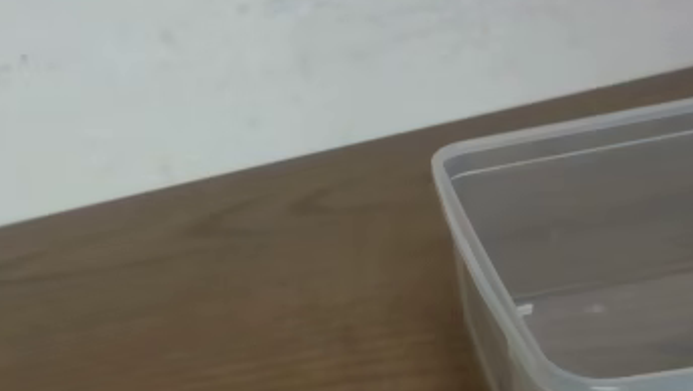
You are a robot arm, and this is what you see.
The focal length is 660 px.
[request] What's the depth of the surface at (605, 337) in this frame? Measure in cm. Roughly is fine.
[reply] About 35 cm.
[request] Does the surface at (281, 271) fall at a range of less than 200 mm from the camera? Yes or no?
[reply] no
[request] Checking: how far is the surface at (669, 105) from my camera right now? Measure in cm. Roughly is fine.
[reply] The depth is 36 cm.
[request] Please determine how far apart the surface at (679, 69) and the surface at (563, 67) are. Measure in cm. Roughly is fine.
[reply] roughly 12 cm
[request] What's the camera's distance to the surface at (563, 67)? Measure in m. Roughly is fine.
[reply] 0.63 m, roughly.
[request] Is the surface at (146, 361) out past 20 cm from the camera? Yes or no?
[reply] yes
